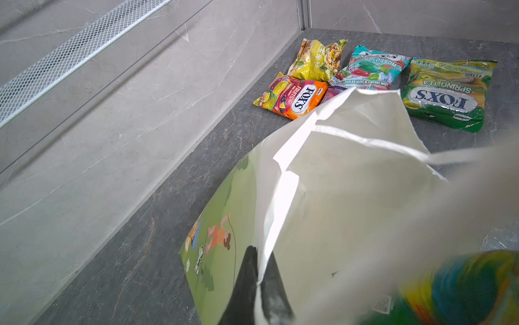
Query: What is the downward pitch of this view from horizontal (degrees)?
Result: Roughly 55°.
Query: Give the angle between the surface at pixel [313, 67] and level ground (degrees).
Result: Roughly 48°.
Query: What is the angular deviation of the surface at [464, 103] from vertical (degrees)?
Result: Roughly 84°.
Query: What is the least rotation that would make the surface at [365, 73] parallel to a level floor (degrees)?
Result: Roughly 7°.
